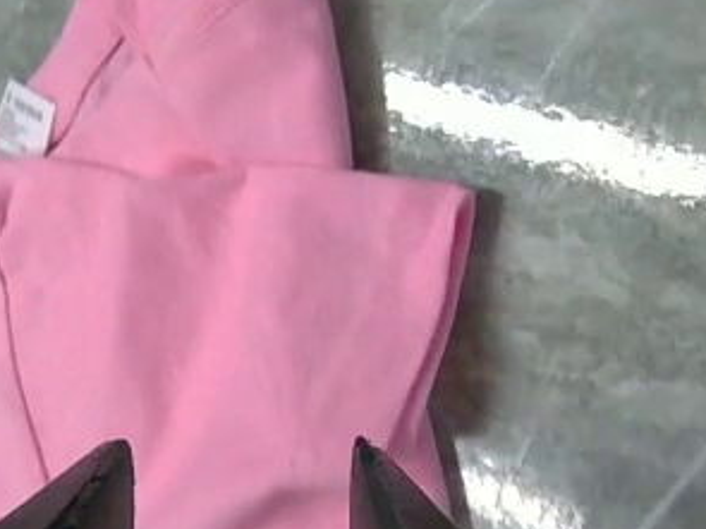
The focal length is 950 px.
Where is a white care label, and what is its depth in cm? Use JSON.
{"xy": [22, 125], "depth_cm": 31.0}
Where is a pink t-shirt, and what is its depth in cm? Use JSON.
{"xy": [187, 286], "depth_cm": 25.7}
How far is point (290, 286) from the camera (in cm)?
24.2
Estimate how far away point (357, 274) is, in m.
0.229
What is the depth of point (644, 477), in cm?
20.8
